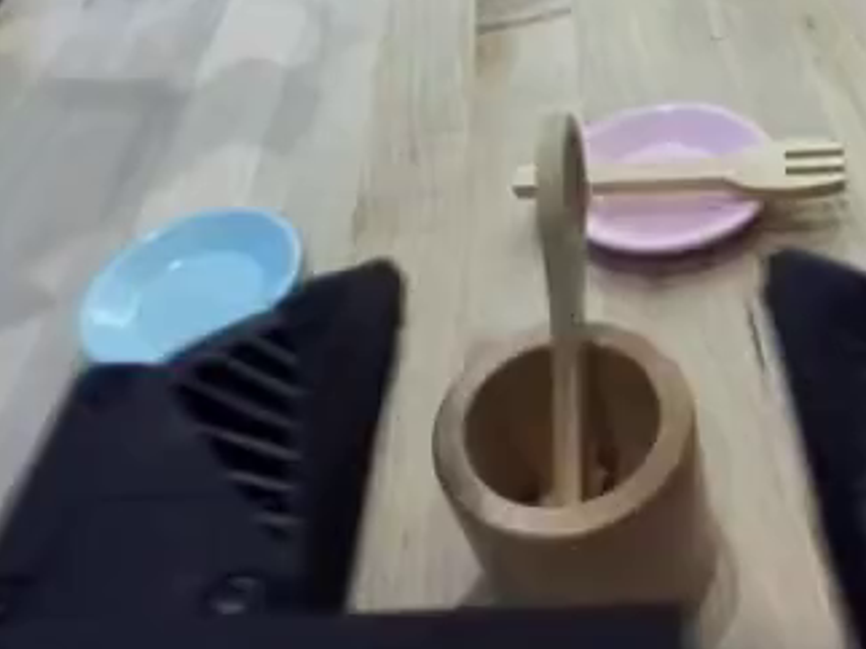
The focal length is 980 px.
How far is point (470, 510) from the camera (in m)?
0.201
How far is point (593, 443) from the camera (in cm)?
23.9
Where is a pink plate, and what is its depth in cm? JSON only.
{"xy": [658, 223], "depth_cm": 33.0}
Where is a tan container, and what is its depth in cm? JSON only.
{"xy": [577, 559], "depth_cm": 20.0}
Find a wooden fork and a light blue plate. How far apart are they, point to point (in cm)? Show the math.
Wooden fork: pixel (693, 181), depth: about 32.9 cm
Light blue plate: pixel (194, 282), depth: about 35.5 cm
Gap in the image plane: about 18.1 cm
Depth gap = 35.5 - 32.9 = 2.6 cm
Straight-line distance = sqrt(gap in the image plane^2 + depth gap^2) = sqrt(18.1^2 + 2.6^2) = 18.3 cm
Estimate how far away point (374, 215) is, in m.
0.371
